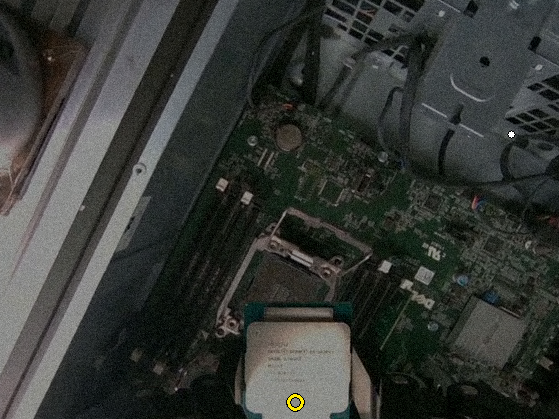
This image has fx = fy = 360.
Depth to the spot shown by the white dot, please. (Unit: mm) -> 297 millimeters
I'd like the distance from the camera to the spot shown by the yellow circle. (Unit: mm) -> 143 millimeters
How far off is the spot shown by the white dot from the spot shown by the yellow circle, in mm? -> 278 millimeters
